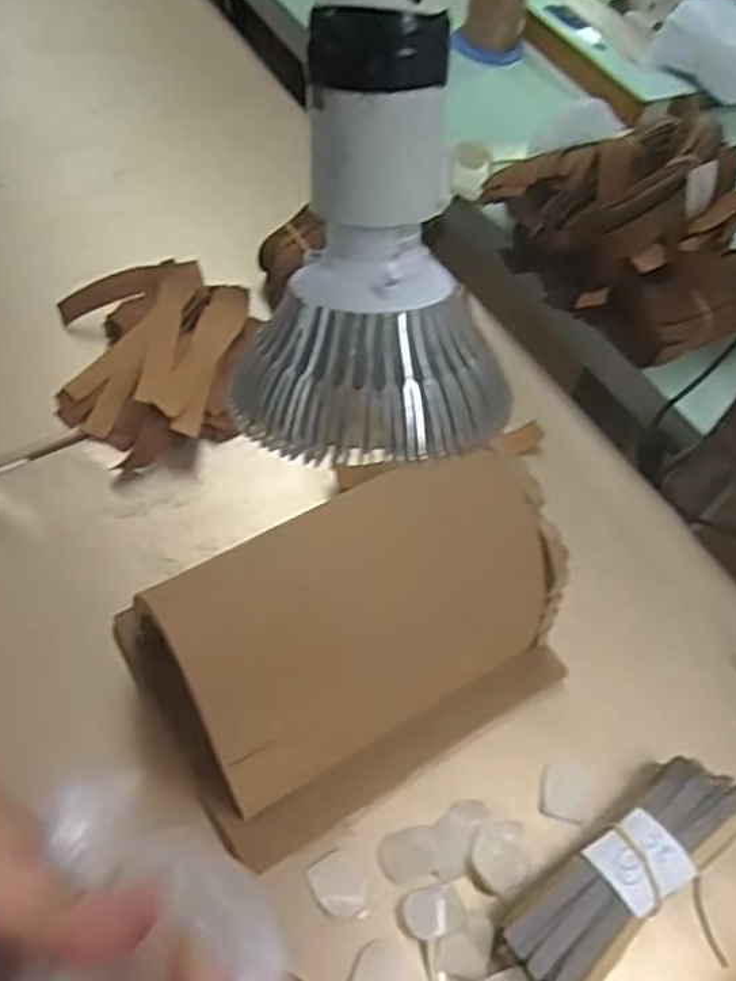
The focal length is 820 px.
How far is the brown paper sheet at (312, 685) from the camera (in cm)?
42.4
